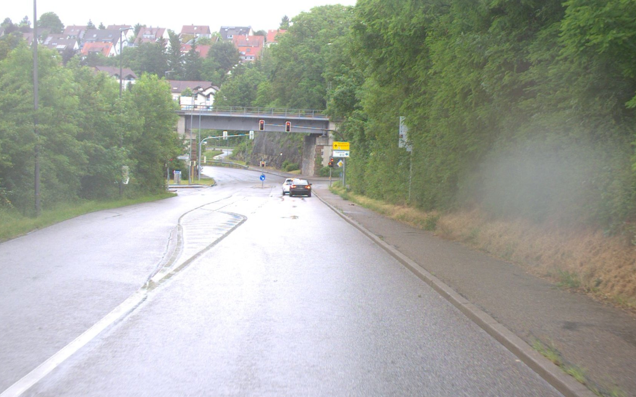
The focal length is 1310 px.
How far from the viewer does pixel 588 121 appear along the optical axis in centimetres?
2343

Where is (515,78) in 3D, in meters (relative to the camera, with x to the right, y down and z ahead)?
(4.66, -2.82, 30.89)

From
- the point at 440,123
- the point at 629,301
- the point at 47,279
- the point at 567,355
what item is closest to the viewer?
the point at 567,355

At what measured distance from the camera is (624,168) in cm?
1996

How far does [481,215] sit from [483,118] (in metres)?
2.59

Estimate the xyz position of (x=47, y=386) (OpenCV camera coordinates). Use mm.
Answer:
(-1949, 1345, 9409)

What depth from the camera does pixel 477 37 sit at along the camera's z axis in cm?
3302

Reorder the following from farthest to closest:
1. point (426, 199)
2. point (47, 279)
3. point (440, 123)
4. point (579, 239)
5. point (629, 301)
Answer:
point (426, 199), point (440, 123), point (579, 239), point (47, 279), point (629, 301)

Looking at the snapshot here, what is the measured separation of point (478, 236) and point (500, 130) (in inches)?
159

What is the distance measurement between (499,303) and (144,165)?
66126 millimetres

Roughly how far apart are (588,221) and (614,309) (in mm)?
5832

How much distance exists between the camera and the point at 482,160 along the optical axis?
3667 cm

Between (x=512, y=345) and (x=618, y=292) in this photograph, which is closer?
(x=512, y=345)

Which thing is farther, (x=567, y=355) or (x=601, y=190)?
(x=601, y=190)

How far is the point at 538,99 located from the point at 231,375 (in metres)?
21.8

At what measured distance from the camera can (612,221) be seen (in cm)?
1991

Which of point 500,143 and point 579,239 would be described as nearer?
point 579,239

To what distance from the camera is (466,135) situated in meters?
37.1

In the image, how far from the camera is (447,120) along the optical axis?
41698 millimetres

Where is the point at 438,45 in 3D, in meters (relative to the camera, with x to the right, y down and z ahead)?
(4.01, -5.09, 43.65)

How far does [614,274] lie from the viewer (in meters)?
18.4

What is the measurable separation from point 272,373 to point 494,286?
825 cm

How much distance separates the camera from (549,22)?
31.4m
